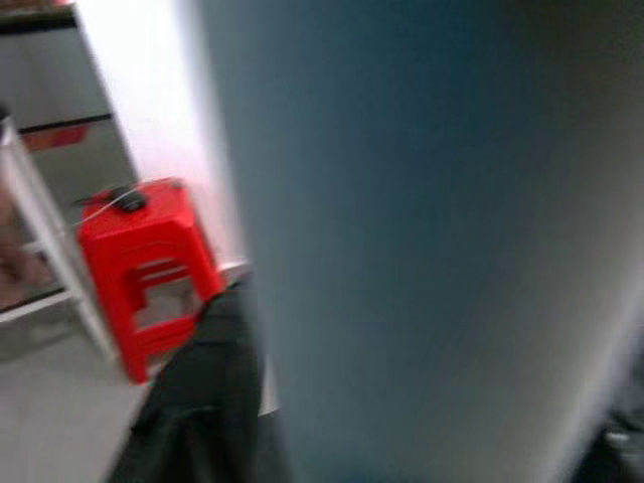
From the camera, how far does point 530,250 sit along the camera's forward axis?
0.046 metres

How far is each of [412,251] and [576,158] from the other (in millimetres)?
19

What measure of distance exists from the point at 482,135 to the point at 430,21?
1.2 cm

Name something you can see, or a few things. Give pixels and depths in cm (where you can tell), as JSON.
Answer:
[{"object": "leg", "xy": [423, 242], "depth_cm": 4.6}, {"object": "red stool", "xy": [151, 262]}]

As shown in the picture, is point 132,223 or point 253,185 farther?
point 132,223

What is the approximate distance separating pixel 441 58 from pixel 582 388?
0.171ft

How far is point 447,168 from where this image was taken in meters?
0.042

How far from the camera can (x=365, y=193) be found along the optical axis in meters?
0.046

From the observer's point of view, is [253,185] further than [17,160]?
No

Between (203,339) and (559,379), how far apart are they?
5.8 cm

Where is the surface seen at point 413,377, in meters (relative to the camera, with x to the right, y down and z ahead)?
(0.013, 0.019, 0.055)

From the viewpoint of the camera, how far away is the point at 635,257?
0.157 feet

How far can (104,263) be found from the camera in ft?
3.135

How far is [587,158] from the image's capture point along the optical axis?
0.137 ft

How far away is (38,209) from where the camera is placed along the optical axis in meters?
0.997

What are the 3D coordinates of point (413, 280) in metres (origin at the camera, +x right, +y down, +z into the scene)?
(0.011, 0.005, 0.048)

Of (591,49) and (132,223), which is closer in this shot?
(591,49)

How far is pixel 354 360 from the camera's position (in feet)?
0.189
